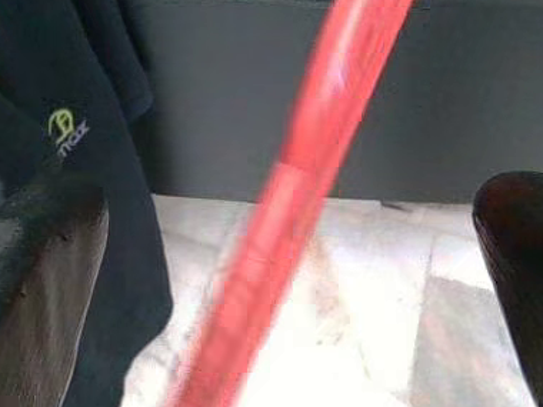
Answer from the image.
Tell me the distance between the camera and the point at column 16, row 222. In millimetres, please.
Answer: 74 mm
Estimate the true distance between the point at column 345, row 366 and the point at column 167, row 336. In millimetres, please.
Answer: 248 mm
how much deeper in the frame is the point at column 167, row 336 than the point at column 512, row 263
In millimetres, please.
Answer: 729 mm
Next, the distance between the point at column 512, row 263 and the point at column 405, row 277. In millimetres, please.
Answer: 818 mm
